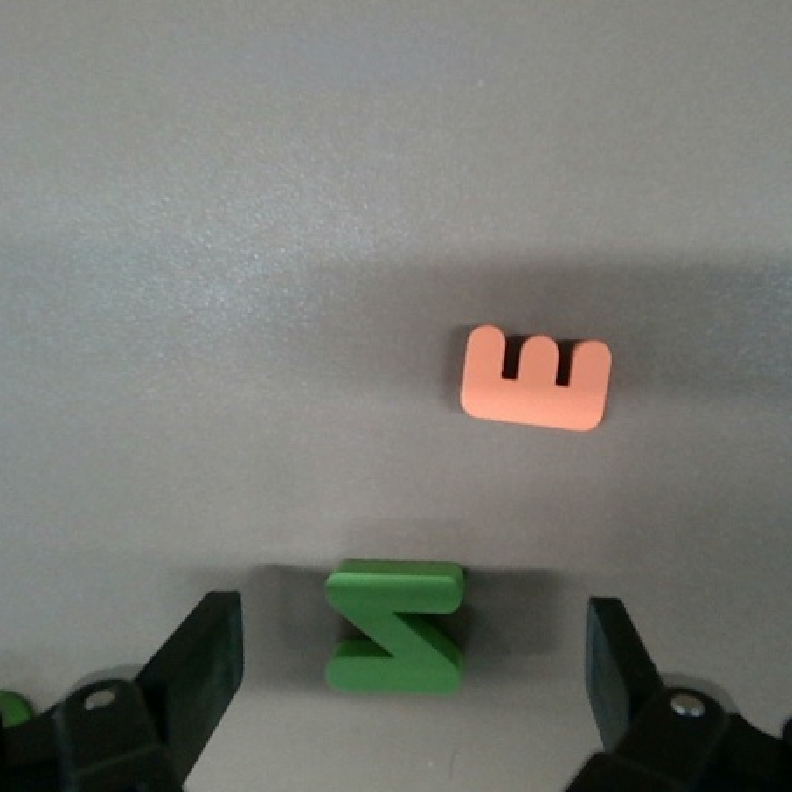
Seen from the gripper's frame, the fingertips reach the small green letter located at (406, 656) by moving 1 millimeter to the left, 2 millimeters down and 7 millimeters back.
